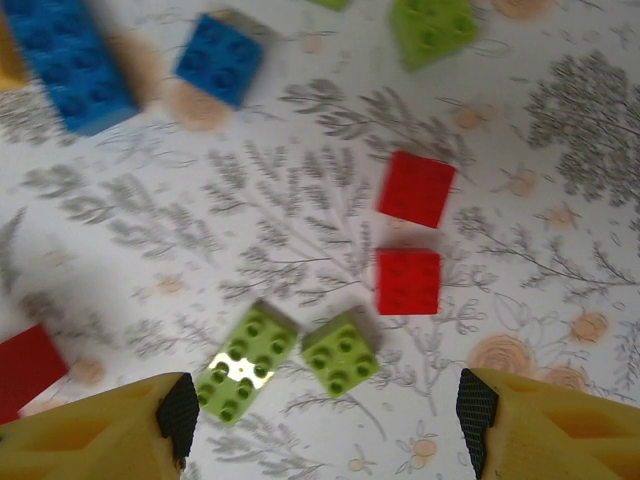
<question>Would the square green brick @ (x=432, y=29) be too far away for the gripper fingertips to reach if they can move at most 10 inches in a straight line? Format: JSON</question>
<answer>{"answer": false}</answer>
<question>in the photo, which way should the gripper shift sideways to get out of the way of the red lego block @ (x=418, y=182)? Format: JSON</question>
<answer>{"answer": "left"}</answer>
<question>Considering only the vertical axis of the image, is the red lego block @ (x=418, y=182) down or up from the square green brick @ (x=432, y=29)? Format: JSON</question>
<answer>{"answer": "down"}</answer>
